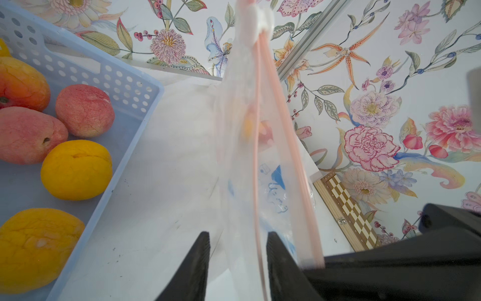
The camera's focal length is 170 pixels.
In the picture, does the pale blue perforated basket at (125, 78) sit to the left or to the right of the jaws of the gripper?

Left.

So the gripper's too close to the reddish-pink peach at (84, 110) — which way should it move in the image, up or down?

Down.

Judging by the picture, is the gripper right of the reddish-pink peach at (84, 110) or left of it?

Right.

Does a forward translation of 0.089 metres leave the gripper's fingertips short of the point level with the reddish-pink peach at (84, 110)? (yes/no)

Yes.

